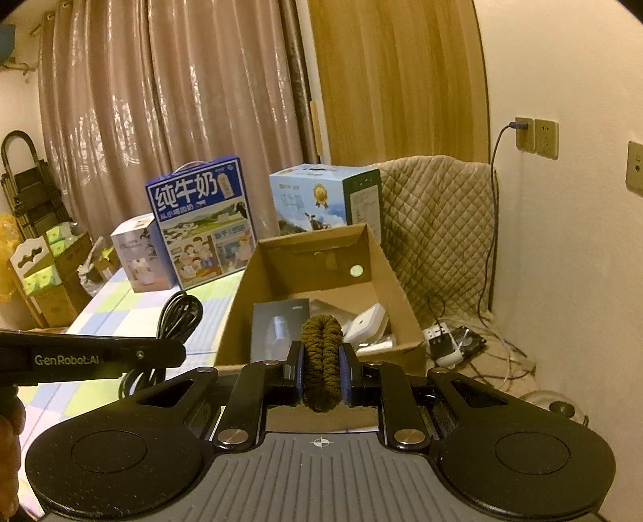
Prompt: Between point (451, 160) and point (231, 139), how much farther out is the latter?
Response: My estimate is 74.5 centimetres.

